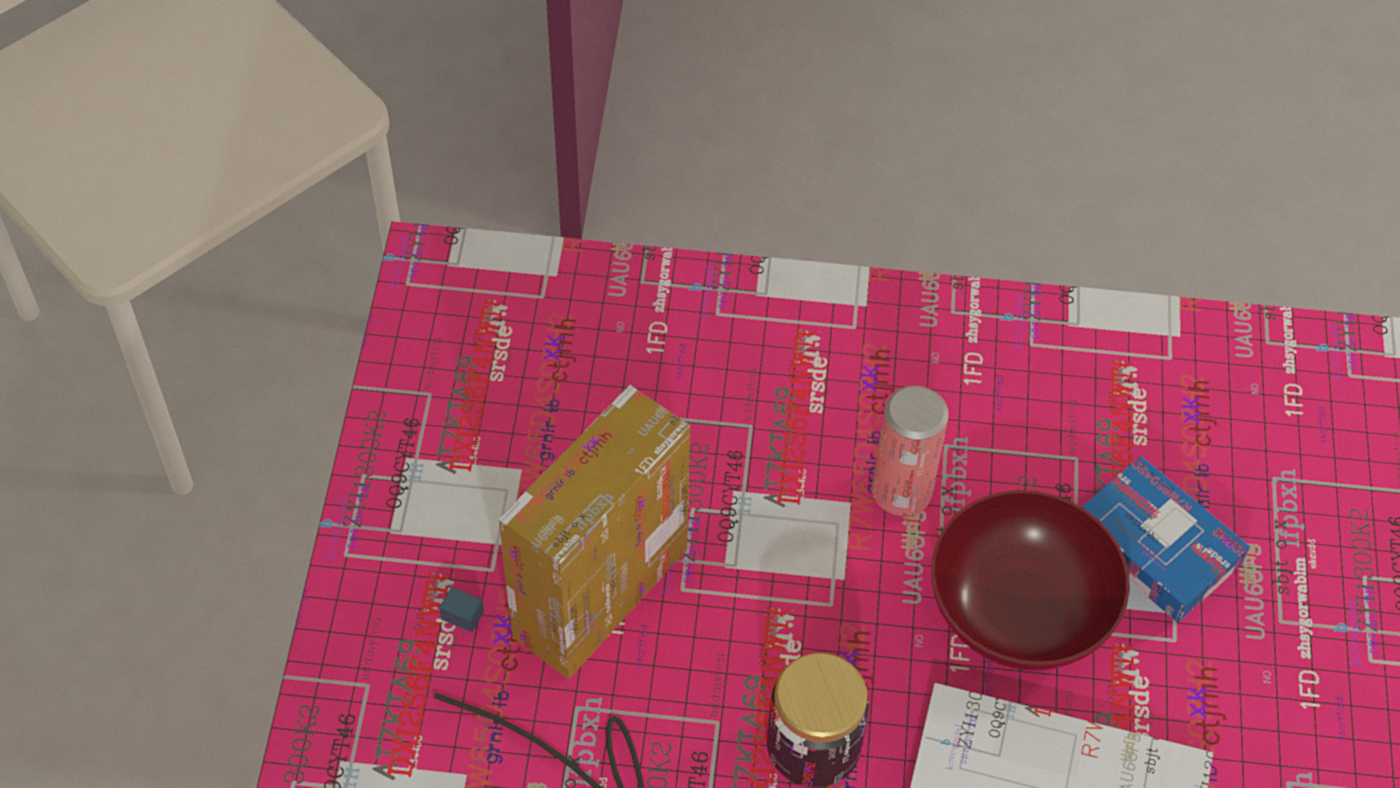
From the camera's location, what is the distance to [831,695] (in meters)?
1.67

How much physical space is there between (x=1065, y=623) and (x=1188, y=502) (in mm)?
155

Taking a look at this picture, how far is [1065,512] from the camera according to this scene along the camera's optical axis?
6.014ft

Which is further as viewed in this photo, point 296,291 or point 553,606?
point 296,291

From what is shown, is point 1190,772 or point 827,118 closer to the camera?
point 1190,772

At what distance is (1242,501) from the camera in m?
1.89

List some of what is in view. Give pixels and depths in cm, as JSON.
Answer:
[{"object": "can", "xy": [909, 450], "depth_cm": 178.6}, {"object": "box", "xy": [597, 530], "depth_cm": 164.9}]

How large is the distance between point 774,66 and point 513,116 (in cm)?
41.2

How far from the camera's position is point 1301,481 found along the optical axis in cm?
190.6

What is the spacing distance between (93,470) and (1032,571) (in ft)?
4.99

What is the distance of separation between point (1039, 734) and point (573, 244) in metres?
0.65

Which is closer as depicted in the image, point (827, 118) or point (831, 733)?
point (831, 733)

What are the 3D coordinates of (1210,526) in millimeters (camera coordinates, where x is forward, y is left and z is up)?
(1842, -438, -114)

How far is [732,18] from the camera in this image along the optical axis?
11.049ft

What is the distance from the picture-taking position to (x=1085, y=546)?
1.83 meters

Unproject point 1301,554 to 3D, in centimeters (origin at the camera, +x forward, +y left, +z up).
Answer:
(186.5, -52.3, -14.0)

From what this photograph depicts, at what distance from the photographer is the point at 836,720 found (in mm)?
1662

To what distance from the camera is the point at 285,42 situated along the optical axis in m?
2.71
